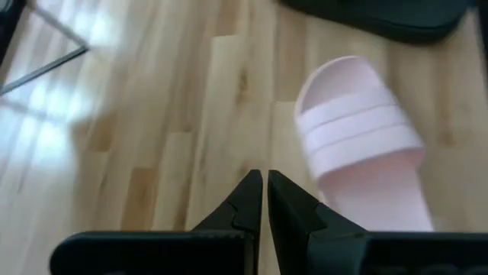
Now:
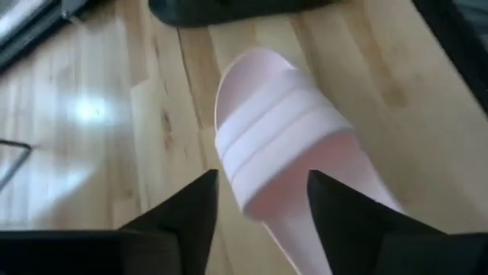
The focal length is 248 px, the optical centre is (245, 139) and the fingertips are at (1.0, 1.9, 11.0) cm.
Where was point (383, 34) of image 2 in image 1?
[455, 89]
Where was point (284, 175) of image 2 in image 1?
[351, 167]
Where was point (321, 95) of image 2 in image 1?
[407, 116]
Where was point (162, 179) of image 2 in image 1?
[226, 127]
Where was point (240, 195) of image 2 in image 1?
[318, 167]
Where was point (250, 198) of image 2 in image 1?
[325, 173]
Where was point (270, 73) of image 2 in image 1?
[362, 82]
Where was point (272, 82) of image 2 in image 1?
[367, 91]
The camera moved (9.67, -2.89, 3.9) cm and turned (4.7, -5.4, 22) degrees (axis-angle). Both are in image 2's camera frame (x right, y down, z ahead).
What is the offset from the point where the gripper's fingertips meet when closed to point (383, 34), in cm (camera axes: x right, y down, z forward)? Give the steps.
Same point in image 1: (455, 89)
Lens distortion: small
Without the rotation = (455, 89) rotated by (-4.7, 5.4, -22) degrees = (458, 23)
Shift in x = 458 - 383 = 75 px
Pixels from centre = 458 - 245 = 213 px
Depth = (focal length * move right - pixels from centre * move ahead) / shift = (248 * 9.67 - 213 * 3.9) / 75 = (2398.16 - 830.7) / 75 = 1567.46 / 75 = 20.9 cm
Right of the camera ≈ 11.8 cm
Down from the camera ≈ -9.0 cm
Offset = (right, down, depth) - fingertips = (11.8, -9.0, 20.9) - (1.0, 1.9, 11.0) = (10.8, -10.9, 9.9) cm
Is that point where the fingertips would close? no
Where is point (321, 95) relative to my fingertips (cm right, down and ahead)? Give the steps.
Same point in image 1: (407, 116)
Lens distortion: small
Without the rotation = (407, 116) rotated by (-4.7, 5.4, -22) degrees = (421, 69)
Shift in x = 421 - 321 = 100 px
Pixels from centre = 421 - 245 = 176 px
Depth = (focal length * move right - pixels from centre * move ahead) / shift = (248 * 9.67 - 176 * 3.9) / 100 = (2398.16 - 686.4) / 100 = 1711.76 / 100 = 17.1 cm
Right of the camera = (x - centre x) * depth / focal length = (321 - 245) * 17.1 / 248 = 5.2 cm
Down from the camera = (y - centre y) * depth / focal length = (95 - 139) * 17.1 / 248 = -3.0 cm
Offset = (right, down, depth) - fingertips = (5.2, -3.0, 17.1) - (1.0, 1.9, 11.0) = (4.2, -4.9, 6.1) cm
Is that point where the fingertips would close? no
